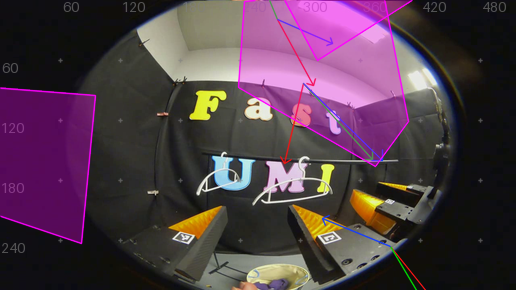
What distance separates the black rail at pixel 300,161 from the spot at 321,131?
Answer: The distance is about 77.3 cm.
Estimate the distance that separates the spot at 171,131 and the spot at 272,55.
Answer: Estimated: 187.2 cm.
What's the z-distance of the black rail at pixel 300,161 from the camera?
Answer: Maybe 47.0 cm.
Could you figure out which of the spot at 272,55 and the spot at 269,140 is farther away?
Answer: The spot at 272,55 is deeper.
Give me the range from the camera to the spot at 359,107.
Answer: 108.4 cm, roughly.
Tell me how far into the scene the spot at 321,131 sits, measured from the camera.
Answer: It's 107.8 cm away.
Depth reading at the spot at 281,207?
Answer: Roughly 93.3 cm.
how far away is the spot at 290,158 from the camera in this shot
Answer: Roughly 102.4 cm.
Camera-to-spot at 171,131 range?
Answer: Close to 89.7 cm.
